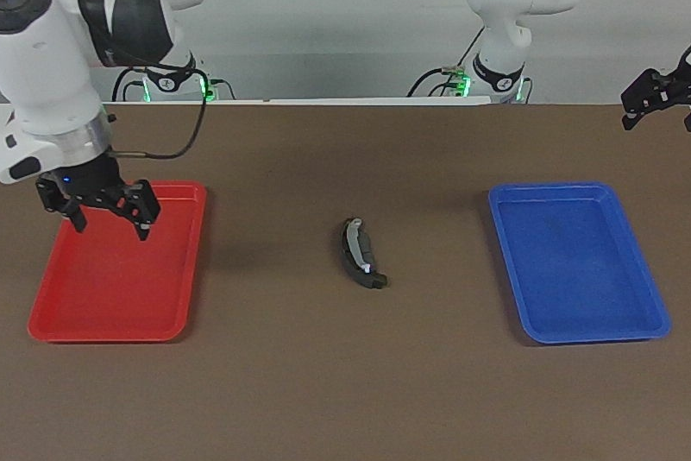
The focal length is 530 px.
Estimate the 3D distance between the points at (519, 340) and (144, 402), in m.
0.64
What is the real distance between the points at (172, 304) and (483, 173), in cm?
68.3
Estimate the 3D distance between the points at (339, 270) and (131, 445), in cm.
44.1
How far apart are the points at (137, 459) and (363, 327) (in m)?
0.41
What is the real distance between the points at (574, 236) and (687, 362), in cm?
28.2
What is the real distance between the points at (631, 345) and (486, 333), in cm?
24.6
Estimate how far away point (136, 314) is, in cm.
93.3
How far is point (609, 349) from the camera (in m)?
0.91
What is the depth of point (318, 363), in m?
0.89
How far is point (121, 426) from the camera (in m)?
0.83
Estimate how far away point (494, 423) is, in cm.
84.1
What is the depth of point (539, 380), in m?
0.88
